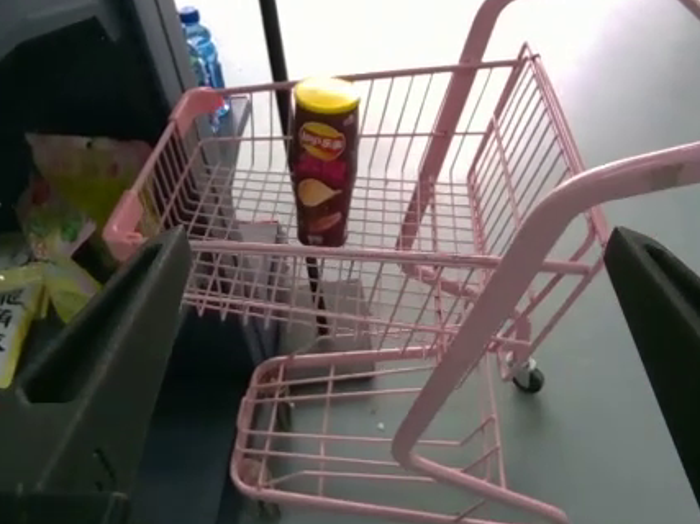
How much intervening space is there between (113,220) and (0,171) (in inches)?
13.75

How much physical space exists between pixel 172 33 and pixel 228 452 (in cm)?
70.8

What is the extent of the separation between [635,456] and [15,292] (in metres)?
1.198

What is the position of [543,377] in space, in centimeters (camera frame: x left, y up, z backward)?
(-44.7, -26.8, -124.5)

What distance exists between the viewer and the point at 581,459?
3.756 feet

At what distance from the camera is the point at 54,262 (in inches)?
24.23

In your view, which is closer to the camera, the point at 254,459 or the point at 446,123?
the point at 446,123

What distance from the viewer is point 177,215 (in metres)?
0.687

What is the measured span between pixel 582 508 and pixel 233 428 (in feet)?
2.358

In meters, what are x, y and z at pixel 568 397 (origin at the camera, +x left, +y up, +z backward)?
(-0.501, -0.311, -1.235)

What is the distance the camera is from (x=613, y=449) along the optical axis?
3.779ft

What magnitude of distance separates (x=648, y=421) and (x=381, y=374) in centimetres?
60.1

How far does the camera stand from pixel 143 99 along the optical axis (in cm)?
66.4

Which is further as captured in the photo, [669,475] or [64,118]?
[669,475]

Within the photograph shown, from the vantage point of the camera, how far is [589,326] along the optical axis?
134.6cm

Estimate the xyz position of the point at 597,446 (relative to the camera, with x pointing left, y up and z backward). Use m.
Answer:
(-0.535, -0.400, -1.160)

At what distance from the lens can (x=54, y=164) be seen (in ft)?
2.285

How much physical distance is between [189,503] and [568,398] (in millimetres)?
841

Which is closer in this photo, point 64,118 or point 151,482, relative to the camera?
point 64,118

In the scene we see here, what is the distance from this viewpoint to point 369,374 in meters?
1.250

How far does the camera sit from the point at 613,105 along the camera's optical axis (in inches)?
84.55
